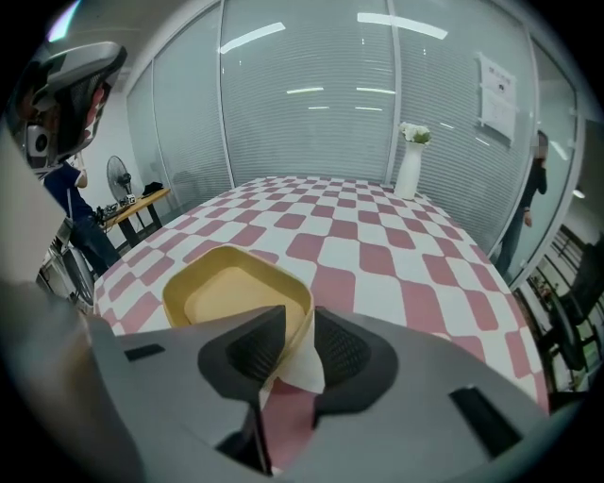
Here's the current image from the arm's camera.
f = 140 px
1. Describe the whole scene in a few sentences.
A gripper with dark jaws reaches over a table covered in a pink and white checkered pattern, close to a shallow yellow tray. A white vase of flowers stands toward the far side, in front of glass partitions with blinds. People stand at the left and right sides of the room, and a fan and a wooden table are visible on the left.
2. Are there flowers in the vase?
Yes, white ones.
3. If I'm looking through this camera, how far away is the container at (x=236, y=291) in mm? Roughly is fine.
175 mm.
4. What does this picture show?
It shows a fisheye view from a gripper at a checkered table with a yellow tray and a white vase, in an office-like room.
